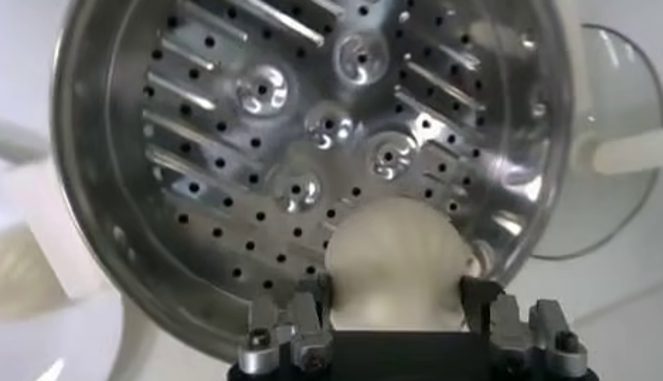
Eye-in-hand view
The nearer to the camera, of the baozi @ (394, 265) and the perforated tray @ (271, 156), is the baozi.
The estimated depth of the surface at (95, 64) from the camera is 0.27 m.
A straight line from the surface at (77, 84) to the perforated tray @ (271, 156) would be 0.12 m long.
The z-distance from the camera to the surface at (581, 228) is 0.57 m.
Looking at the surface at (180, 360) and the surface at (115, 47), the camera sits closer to the surface at (115, 47).
